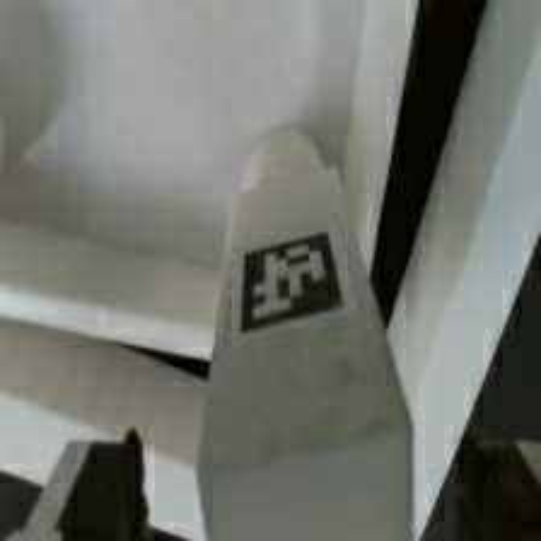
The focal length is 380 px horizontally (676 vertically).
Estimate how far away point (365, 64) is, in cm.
12.6
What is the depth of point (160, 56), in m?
0.127
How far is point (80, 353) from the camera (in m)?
0.149
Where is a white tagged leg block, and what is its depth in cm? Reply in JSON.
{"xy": [307, 435], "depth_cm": 5.2}
